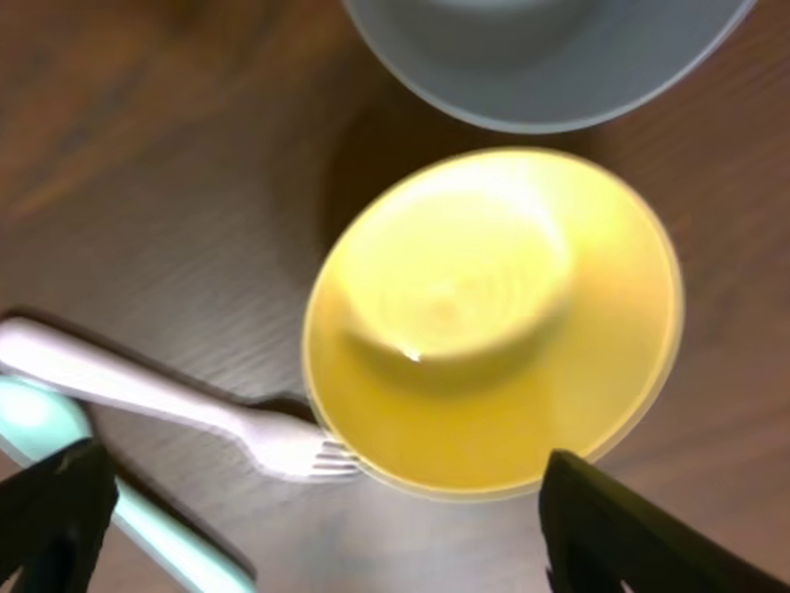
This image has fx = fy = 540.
If I widen the canvas only on the side opposite where the yellow cup lies relative to the gripper, do I extend the right or left edge? left
Which side of the gripper, from the camera's view, would a correct description put the yellow cup on, right or left? right
